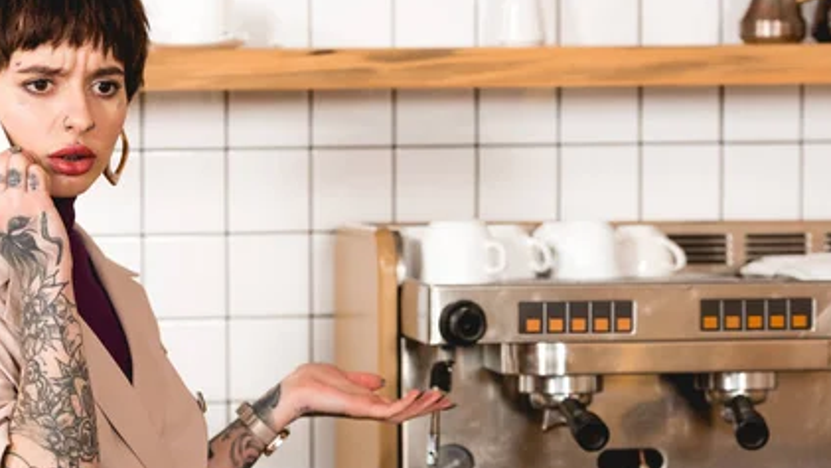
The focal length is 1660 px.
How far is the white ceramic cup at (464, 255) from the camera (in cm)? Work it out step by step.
Opposite edges: (421, 252), (506, 252)
True size ≈ 11.2 cm
Apparent size = 506 - 421 = 85 px
Distance from the camera = focal length · true size / apparent size = 1660 · 11.2 / 85 = 218.7 cm
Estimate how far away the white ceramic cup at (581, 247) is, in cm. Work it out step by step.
Opposite edges: (533, 237), (615, 237)
True size ≈ 11.0 cm
Apparent size = 615 - 533 = 82 px
Distance from the camera = focal length · true size / apparent size = 1660 · 11.0 / 82 = 222.7 cm
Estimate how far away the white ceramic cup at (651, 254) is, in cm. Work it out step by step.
Opposite edges: (616, 253), (685, 253)
True size ≈ 9.6 cm
Apparent size = 685 - 616 = 69 px
Distance from the camera = focal length · true size / apparent size = 1660 · 9.6 / 69 = 231.0 cm
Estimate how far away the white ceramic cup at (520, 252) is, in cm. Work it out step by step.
Opposite edges: (487, 225), (551, 271)
True size ≈ 10.6 cm
Apparent size = √((551 - 487)² + (271 - 225)²) = 79 px
Distance from the camera = focal length · true size / apparent size = 1660 · 10.6 / 79 = 222.7 cm
